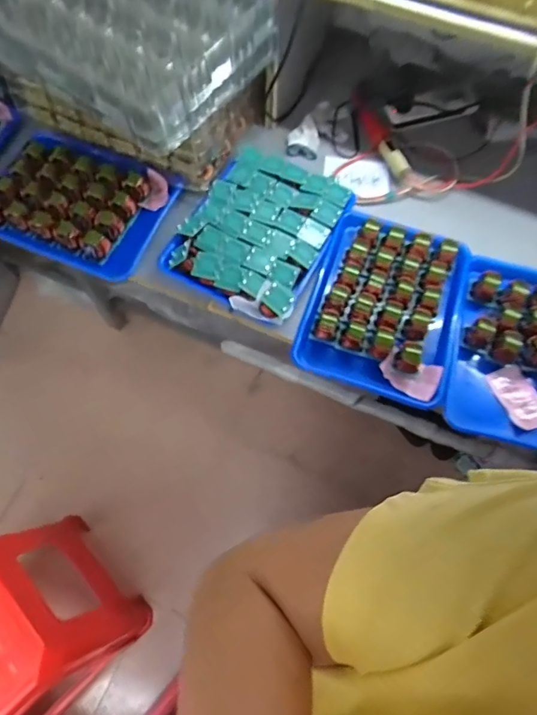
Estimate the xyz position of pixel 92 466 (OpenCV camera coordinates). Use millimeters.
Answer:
(-621, 384, 1552)

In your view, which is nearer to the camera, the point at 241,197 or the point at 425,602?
the point at 425,602

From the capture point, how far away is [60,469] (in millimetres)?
1514

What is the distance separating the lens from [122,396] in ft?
5.260

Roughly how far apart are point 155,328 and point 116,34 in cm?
95.1

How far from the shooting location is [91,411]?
1599 millimetres

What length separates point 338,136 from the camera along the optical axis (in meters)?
0.997

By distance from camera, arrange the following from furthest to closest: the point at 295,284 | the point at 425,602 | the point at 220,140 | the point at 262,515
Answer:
the point at 262,515 > the point at 220,140 > the point at 295,284 > the point at 425,602

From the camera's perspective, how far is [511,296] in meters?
0.764

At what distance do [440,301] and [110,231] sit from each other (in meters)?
0.609

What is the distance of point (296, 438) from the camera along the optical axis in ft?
4.532

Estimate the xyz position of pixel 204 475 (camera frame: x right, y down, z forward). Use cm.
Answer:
(-22.4, 41.1, 152.7)

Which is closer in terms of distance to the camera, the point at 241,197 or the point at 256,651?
the point at 256,651

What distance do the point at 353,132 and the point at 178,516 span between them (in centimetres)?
127.7

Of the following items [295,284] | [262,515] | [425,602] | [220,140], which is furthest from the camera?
[262,515]

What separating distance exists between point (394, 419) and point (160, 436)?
2.652 ft

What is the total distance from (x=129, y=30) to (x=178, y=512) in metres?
1.333

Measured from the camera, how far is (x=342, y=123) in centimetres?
98.4

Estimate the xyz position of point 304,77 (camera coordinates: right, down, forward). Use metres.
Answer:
(0.089, -0.684, 1.074)

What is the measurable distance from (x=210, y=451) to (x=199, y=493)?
14.6 centimetres

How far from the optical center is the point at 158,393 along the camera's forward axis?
1.589 m

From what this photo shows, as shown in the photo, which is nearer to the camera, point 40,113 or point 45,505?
point 40,113

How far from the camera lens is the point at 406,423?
1273mm
